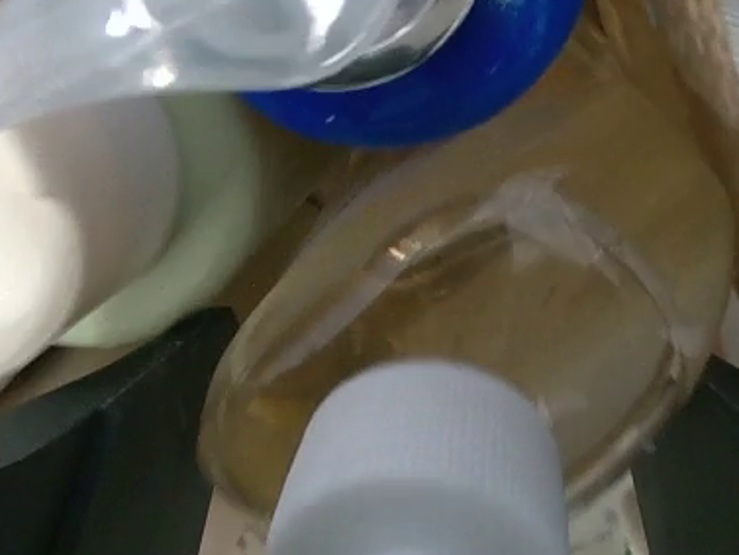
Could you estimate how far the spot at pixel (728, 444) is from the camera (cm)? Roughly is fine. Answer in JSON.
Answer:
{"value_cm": 9}
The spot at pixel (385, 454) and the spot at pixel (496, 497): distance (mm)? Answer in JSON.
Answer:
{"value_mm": 11}
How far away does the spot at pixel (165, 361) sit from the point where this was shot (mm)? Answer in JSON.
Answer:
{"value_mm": 119}
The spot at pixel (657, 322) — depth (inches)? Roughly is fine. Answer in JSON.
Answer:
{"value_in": 4}
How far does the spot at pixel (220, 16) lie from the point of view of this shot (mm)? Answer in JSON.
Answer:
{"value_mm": 70}
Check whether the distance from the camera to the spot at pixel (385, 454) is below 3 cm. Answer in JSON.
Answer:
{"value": false}
